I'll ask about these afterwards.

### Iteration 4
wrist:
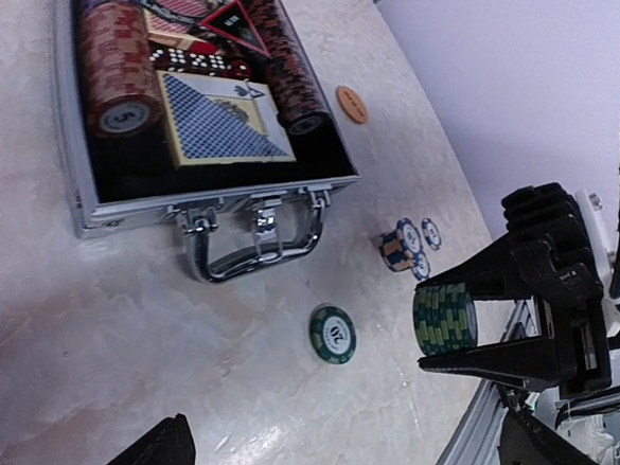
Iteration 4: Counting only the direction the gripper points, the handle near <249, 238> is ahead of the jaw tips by 14 cm.
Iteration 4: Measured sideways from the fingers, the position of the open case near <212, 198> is 6 cm left.

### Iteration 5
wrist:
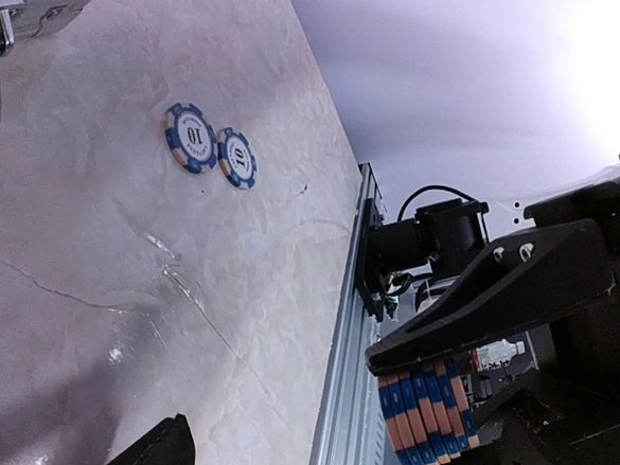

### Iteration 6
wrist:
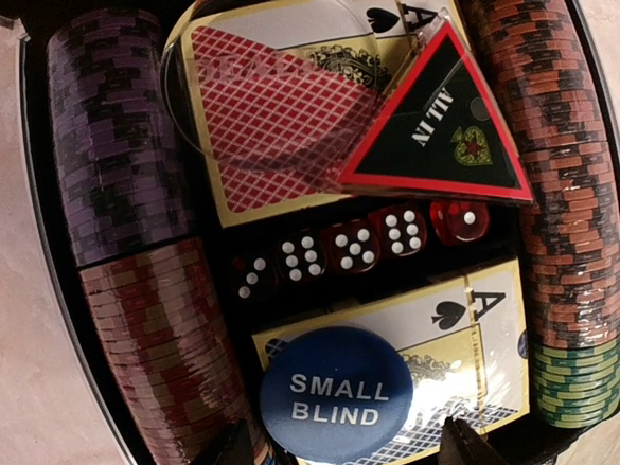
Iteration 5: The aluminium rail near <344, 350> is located 22 cm from the end effector's fingertips.
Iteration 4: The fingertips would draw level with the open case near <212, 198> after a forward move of 11 cm.
